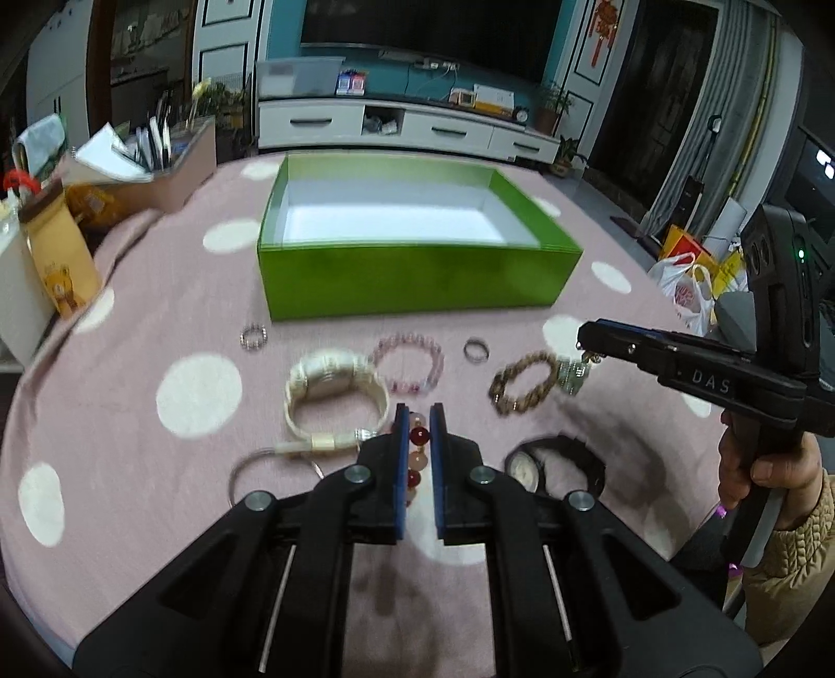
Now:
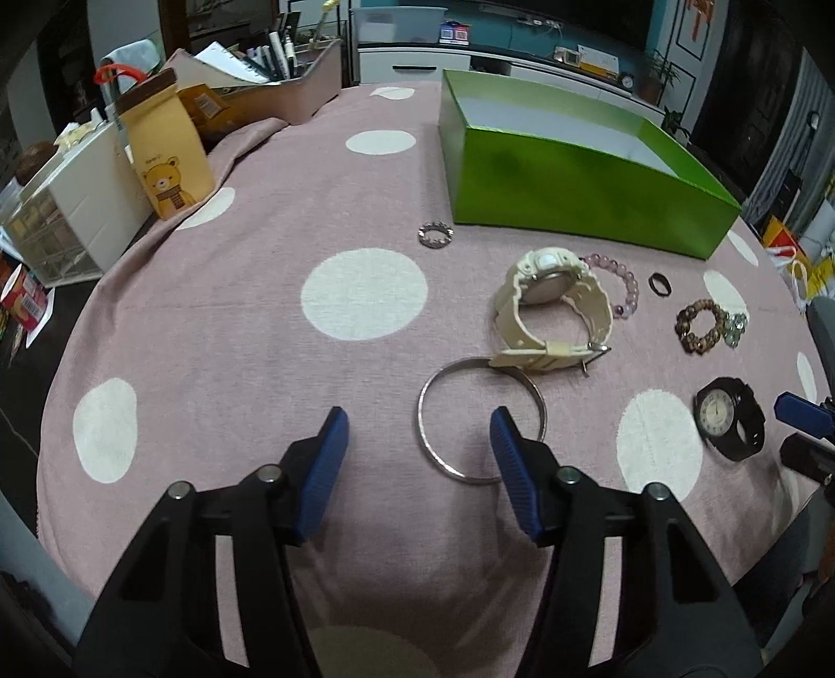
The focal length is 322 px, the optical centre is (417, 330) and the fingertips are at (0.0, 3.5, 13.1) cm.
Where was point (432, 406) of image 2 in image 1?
[241, 487]
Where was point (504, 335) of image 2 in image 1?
[288, 430]
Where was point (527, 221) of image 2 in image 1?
[341, 309]
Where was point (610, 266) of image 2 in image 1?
[418, 342]
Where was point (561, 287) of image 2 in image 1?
[345, 381]
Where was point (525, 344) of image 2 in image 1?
[295, 439]
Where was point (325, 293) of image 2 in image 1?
[171, 396]
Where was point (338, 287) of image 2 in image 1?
[180, 392]
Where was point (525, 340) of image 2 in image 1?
[294, 436]
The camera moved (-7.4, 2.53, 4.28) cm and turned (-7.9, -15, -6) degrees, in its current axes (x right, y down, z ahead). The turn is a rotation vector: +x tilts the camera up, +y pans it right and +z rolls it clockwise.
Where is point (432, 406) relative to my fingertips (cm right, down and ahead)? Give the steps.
In image 1: (241, 487)
Lens distortion: too large to triangulate
Estimated depth ≈ 14.3 cm
Right of the camera = (x − centre x) × depth / focal length = (432 − 417) × 14.3 / 322 = 0.7 cm
Down from the camera = (y − centre y) × depth / focal length = (406 − 330) × 14.3 / 322 = 3.4 cm
Offset = (right, down, depth) − fingertips = (0.7, 3.4, 14.3) − (0.0, 3.5, 13.1) = (0.7, -0.1, 1.2) cm
Between the fingers? maybe
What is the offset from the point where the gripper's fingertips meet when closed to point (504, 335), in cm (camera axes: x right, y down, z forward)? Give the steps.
In image 1: (288, 430)
Lens distortion: too large to triangulate
Estimated depth ≈ 14.9 cm
Right of the camera ≈ 4.2 cm
Down from the camera ≈ 0.2 cm
Offset = (right, down, depth) − fingertips = (4.2, 0.2, 14.9) − (0.0, 3.5, 13.1) = (4.2, -3.3, 1.8) cm
Between the fingers? no
